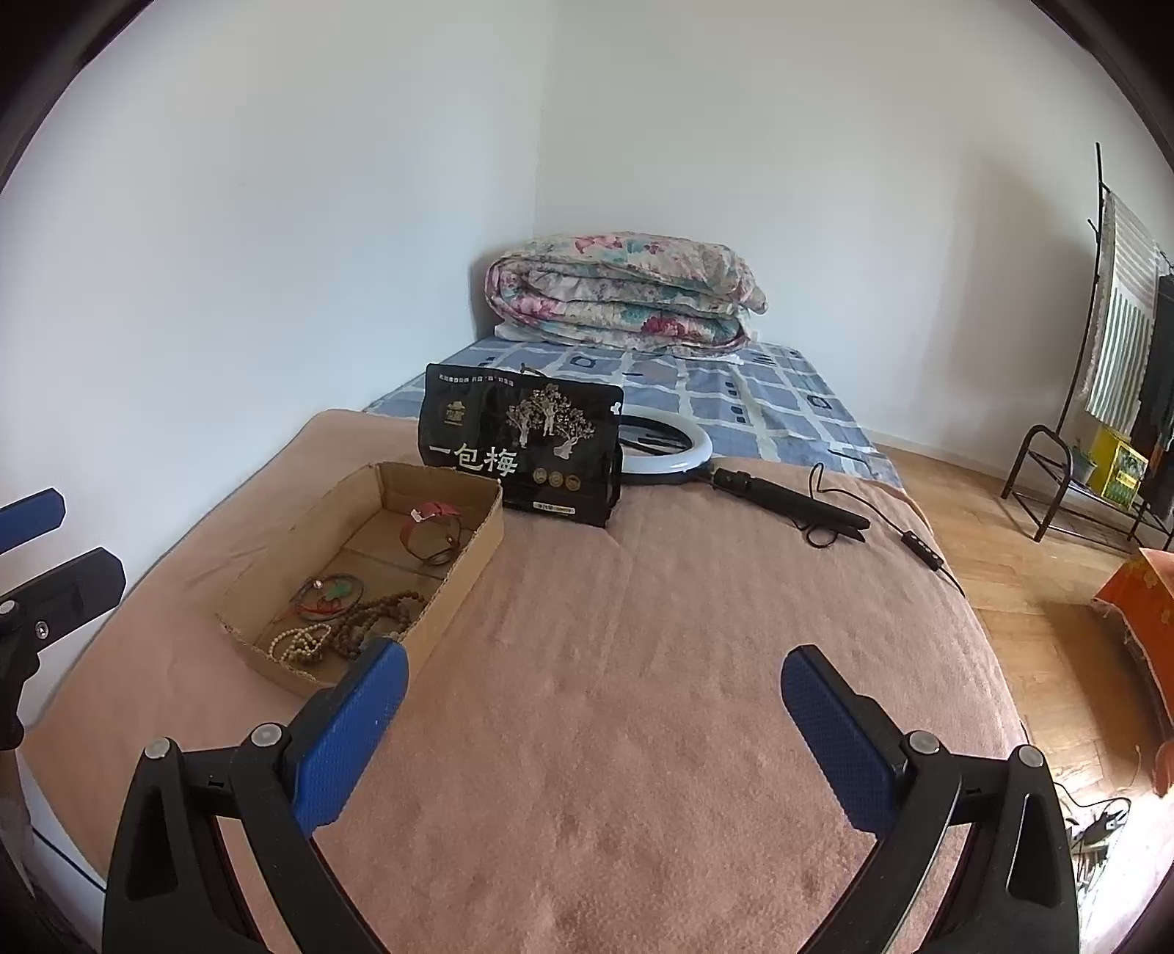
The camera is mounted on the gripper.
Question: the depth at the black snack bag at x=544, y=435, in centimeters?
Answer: 46.9cm.

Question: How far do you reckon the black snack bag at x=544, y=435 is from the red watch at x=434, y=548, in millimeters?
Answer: 163mm.

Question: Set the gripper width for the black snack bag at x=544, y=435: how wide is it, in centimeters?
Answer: 14.5cm.

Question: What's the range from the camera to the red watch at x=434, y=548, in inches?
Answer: 17.0in.

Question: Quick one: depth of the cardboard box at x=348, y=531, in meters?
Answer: 0.429m.

